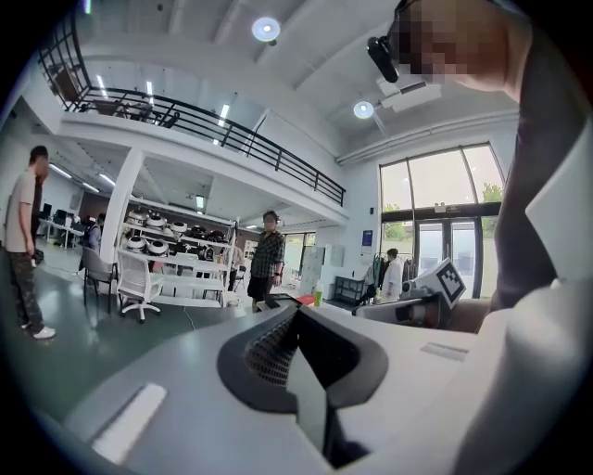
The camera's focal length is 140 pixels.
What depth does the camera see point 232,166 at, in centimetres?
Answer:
I'd say 232.4 centimetres.
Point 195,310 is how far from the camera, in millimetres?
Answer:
Somewhere near 1845 millimetres.
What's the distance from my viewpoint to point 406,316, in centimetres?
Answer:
It's 15.0 centimetres away.
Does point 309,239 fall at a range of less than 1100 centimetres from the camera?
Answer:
yes
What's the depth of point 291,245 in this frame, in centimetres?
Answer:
Roughly 684.7 centimetres.
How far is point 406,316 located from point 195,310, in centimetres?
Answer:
Around 272.7 centimetres, point to point.
